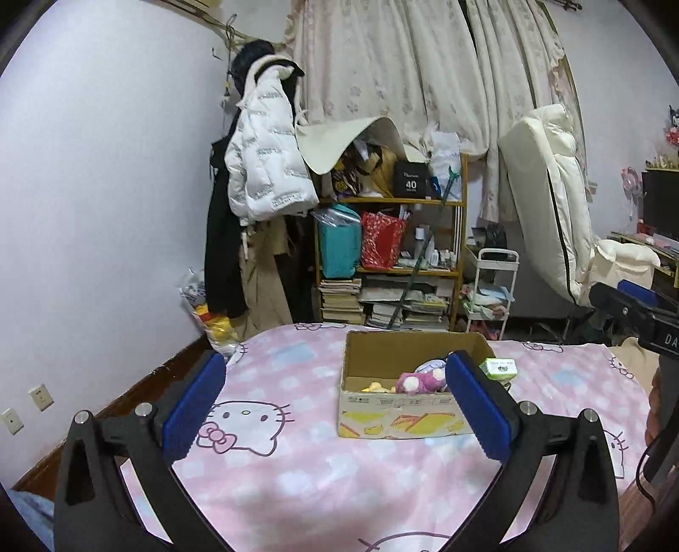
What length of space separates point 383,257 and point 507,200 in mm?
738

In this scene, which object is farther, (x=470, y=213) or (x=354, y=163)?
(x=470, y=213)

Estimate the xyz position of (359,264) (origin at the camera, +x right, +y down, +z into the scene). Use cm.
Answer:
(11.0, -6.0, 123.5)

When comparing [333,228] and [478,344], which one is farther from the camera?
[333,228]

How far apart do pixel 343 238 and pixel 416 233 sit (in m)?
0.359

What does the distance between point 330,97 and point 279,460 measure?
5.035ft

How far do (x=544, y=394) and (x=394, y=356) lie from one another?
0.343 meters

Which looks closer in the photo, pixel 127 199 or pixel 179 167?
pixel 127 199

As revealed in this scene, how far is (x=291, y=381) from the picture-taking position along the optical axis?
483mm

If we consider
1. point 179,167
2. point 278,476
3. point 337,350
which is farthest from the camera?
point 179,167

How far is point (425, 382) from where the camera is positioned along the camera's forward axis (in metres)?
0.306

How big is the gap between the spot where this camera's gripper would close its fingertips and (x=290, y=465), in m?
0.293

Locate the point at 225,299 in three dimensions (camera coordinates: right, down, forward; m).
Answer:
(-0.502, 0.102, 1.114)

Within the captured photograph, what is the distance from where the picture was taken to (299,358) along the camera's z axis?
56.5 centimetres

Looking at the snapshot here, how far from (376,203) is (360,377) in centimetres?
89.5

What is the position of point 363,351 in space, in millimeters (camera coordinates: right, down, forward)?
(48, 131, 448)

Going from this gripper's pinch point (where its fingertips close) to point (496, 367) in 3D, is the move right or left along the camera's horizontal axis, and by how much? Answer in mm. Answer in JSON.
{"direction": "right", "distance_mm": 209}

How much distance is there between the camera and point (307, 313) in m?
1.376

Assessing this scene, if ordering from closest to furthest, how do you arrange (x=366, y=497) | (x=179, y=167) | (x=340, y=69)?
(x=366, y=497) → (x=179, y=167) → (x=340, y=69)

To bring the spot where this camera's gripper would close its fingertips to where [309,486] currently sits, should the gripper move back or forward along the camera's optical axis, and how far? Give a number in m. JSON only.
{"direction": "forward", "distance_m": 0.134}

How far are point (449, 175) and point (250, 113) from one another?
0.890 meters

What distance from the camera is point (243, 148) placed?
869 millimetres

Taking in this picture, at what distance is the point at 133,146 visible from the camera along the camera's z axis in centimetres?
75.4

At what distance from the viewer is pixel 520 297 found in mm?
1316

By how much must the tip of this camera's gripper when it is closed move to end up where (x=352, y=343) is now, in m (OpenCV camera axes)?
(0.028, 0.079, 0.312)

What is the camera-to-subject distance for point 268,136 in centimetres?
87.0

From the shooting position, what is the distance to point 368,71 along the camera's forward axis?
114.3 cm
